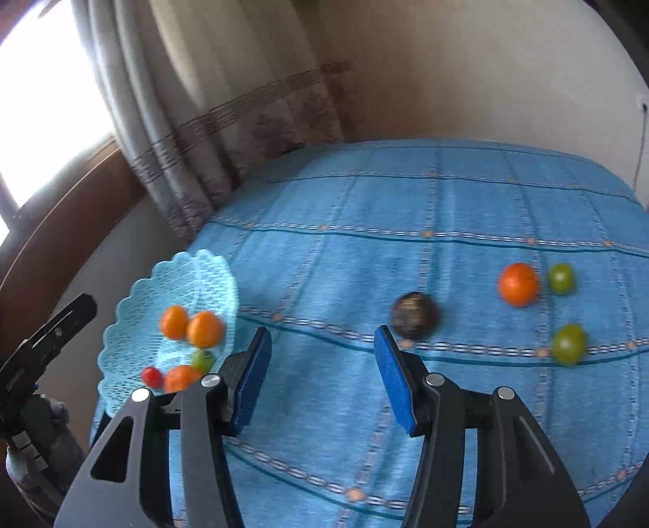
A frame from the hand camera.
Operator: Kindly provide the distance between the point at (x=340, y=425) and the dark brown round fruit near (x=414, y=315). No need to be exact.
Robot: My estimate is 102 mm.
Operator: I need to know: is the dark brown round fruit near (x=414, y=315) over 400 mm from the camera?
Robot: no
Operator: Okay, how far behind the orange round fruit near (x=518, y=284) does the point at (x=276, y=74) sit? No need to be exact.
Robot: That's about 321 mm.
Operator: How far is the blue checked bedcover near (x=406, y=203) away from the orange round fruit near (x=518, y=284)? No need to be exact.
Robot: 178 mm
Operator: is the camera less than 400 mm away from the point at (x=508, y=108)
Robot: no
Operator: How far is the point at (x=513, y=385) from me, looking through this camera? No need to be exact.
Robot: 132 mm from the camera.
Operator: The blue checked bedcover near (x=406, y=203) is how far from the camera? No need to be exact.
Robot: Roughly 297 mm from the viewpoint.
